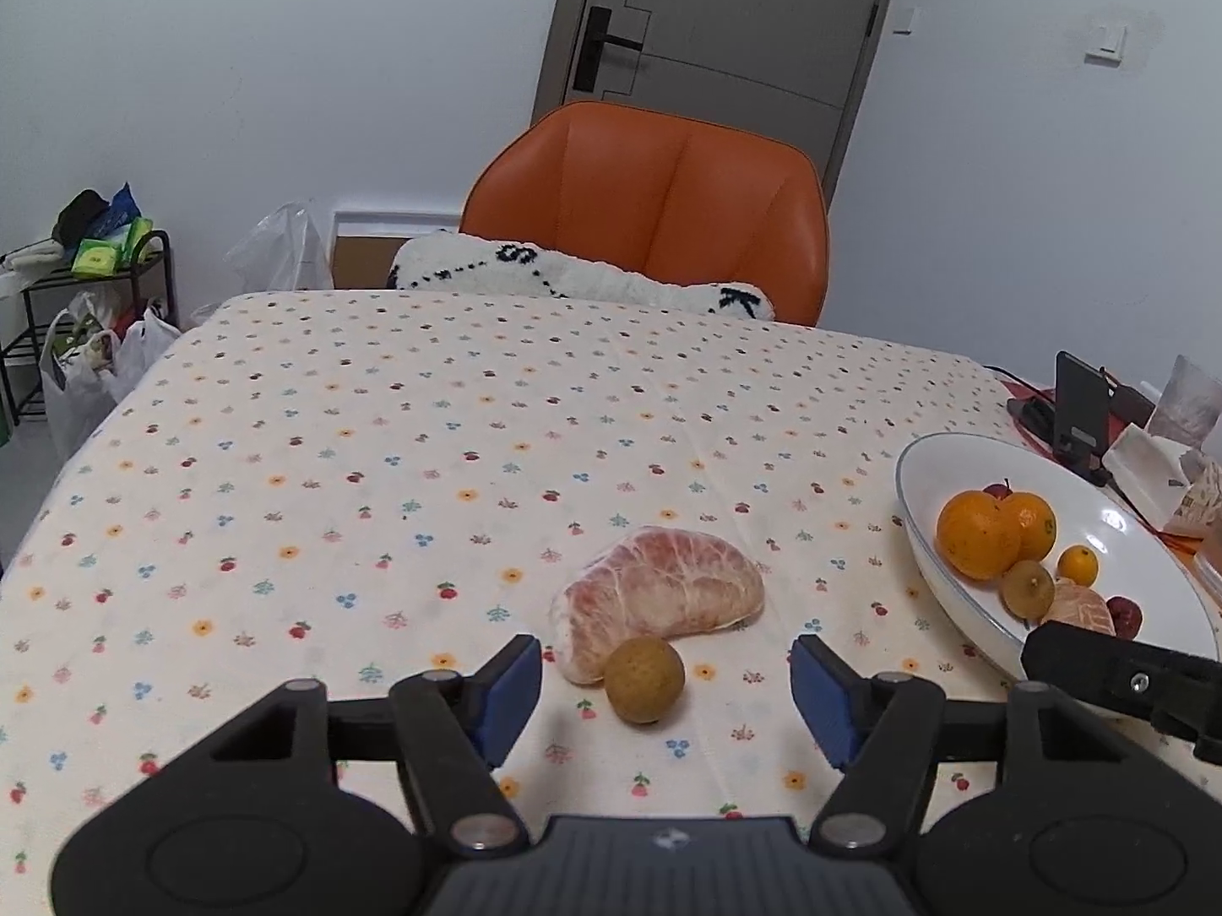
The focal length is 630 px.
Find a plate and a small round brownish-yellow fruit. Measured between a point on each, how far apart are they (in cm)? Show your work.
Plate: pixel (940, 465), depth ≈ 32.2 cm
Small round brownish-yellow fruit: pixel (644, 671), depth ≈ 18.3 cm
Difference in the image plane ≈ 17.0 cm
Depth difference = 32.2 − 18.3 = 13.9 cm
Distance = √(difference in the image plane² + depth difference²) = √(17.0² + 13.9²) = 22.0 cm
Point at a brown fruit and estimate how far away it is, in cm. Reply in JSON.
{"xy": [1024, 588], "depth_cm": 25.6}
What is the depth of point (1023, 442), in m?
0.474
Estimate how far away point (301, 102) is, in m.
1.155
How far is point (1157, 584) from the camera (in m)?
0.285
